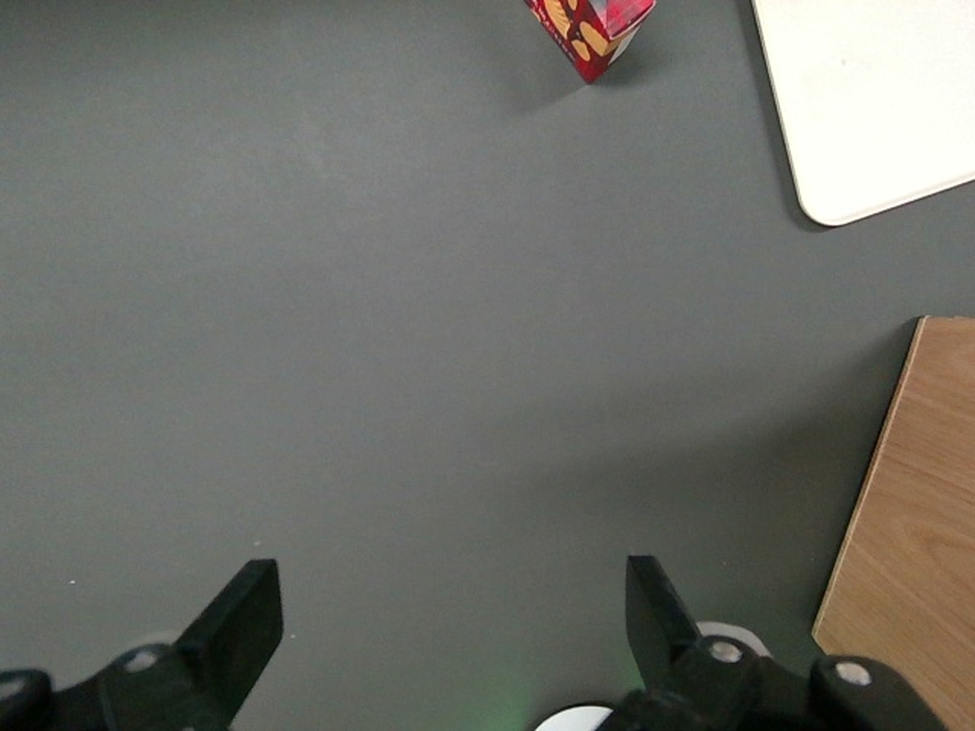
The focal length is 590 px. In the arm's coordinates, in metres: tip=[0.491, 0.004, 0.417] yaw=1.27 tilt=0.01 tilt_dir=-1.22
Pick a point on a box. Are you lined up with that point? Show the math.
Box: at (594, 31)
Going straight down, the gripper lands at: (480, 353)
Gap right in the image ≈ 0.089 m
Gap up in the image ≈ 0.253 m
Image right, in the arm's axes = (cos(yaw), sin(yaw)) = (cos(1.27), sin(1.27)) = (0.296, 0.955)
Image up, in the arm's axes = (-sin(yaw), cos(yaw)) = (-0.955, 0.296)
Move = gap right × image right + gap up × image up = 0.089 × (0.296, 0.955) + 0.253 × (-0.955, 0.296) = (-0.215, 0.160) m
Target = tip + move = (0.491, 0.004) + (-0.215, 0.160) = (0.276, 0.164) m
Distance to move = √((-0.215)² + 0.160²) = 0.268 m
Lined up (within 0.02 m)? 0.268 ≥ 0.02, so no
